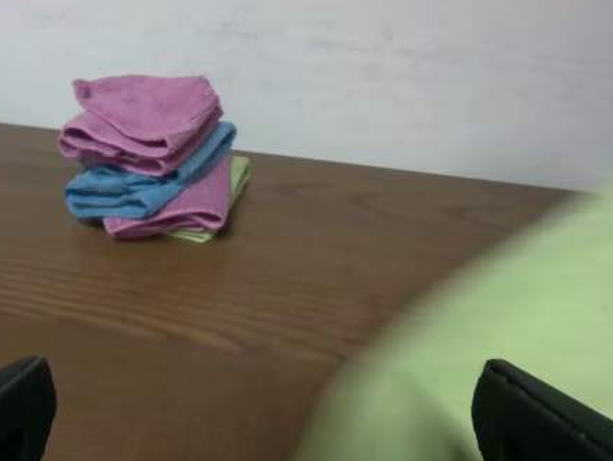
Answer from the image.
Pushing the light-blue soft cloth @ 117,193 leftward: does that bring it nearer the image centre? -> No
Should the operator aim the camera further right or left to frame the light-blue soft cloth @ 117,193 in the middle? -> Left
